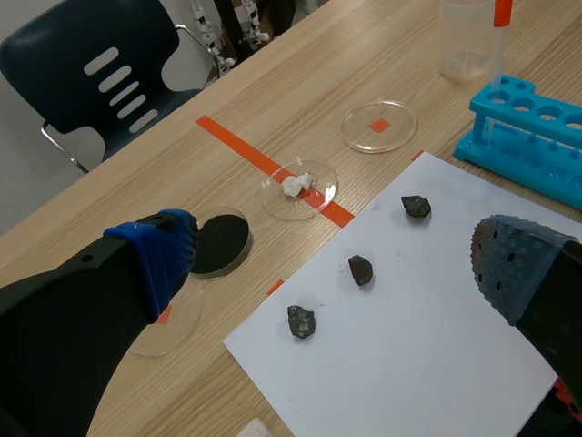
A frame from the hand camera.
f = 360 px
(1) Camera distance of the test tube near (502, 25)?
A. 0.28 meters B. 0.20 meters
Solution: A.
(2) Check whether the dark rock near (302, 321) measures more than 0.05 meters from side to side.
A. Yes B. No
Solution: B.
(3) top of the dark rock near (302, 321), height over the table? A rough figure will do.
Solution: 0.02 meters.
